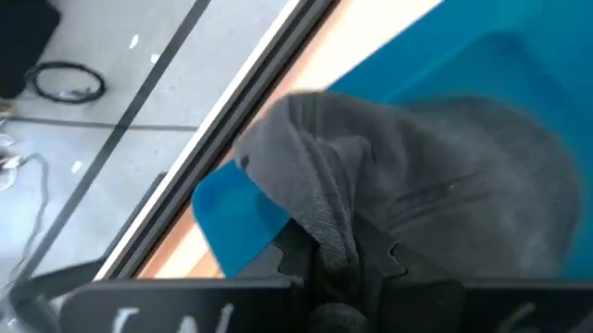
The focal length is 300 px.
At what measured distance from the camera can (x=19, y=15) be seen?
157.7 cm

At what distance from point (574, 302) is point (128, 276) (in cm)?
33.6

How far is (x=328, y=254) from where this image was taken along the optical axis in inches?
3.17

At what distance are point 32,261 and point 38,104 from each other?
3.001 ft

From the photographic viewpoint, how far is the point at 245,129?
261mm

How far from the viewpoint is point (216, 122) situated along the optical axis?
0.853 ft

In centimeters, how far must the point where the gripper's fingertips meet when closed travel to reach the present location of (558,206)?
15.4

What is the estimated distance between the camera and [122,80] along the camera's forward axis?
4.987 ft

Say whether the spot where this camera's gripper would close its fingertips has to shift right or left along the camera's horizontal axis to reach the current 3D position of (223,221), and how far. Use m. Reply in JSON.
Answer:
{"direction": "left", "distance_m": 0.063}

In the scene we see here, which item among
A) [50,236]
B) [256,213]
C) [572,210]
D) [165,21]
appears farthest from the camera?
[50,236]

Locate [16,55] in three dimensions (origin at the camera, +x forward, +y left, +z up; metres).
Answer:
(1.649, 1.568, 0.629)

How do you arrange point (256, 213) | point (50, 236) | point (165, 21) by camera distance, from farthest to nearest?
point (50, 236), point (165, 21), point (256, 213)

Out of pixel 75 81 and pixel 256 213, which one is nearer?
pixel 256 213

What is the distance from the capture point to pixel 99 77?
58.23 inches

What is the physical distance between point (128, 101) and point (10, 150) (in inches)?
39.30

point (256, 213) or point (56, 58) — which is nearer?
point (256, 213)

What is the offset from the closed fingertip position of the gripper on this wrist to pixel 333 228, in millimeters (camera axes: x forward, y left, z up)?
(-27, 1, 3)

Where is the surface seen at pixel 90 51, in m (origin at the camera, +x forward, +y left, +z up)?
(1.610, 1.133, 0.641)

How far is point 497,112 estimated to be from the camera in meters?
0.19

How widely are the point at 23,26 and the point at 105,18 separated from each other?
45.4cm

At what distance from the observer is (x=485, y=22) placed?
0.19 metres

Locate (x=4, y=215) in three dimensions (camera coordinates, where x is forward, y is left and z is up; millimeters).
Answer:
(1813, 1799, -286)

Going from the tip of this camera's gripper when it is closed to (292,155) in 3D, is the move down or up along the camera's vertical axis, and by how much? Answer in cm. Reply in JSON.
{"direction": "up", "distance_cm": 2.3}

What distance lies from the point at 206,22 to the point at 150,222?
133.8 cm

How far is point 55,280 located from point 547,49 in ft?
1.60

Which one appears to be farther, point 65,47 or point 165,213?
point 65,47

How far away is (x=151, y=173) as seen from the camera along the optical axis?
142.3cm
